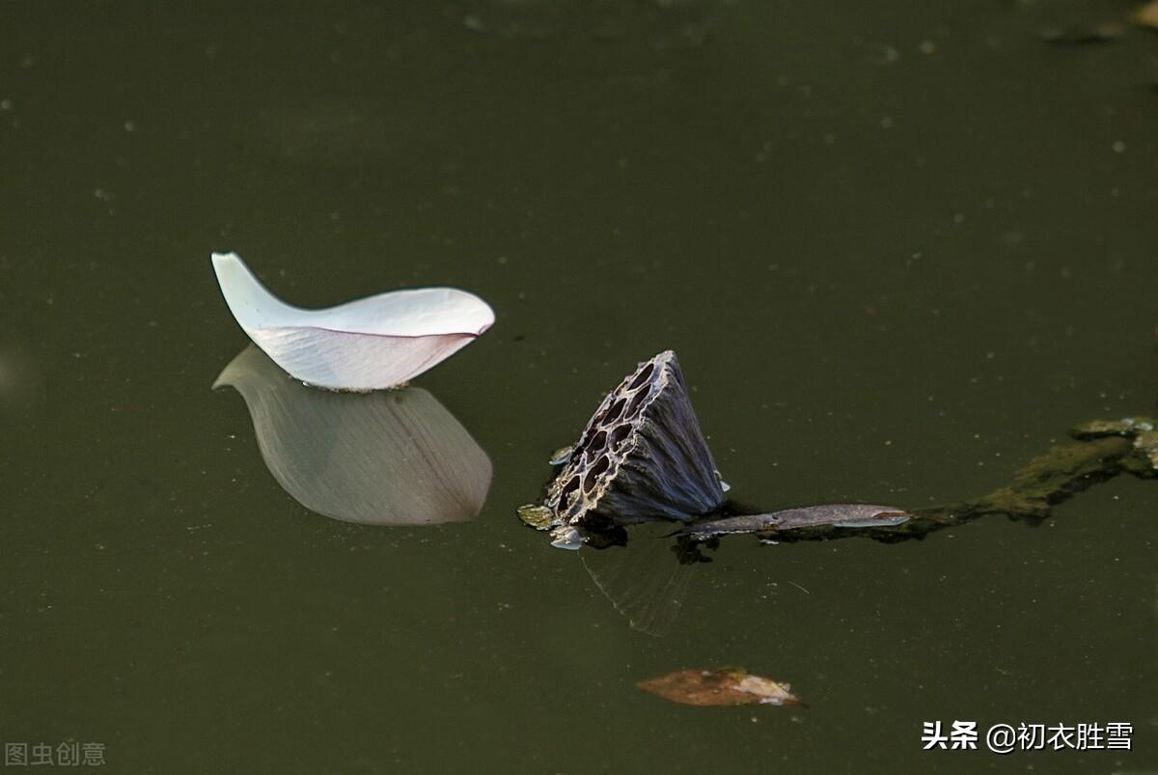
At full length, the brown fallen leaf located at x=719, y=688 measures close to 60 millimetres.
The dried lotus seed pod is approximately 68 millimetres in width.
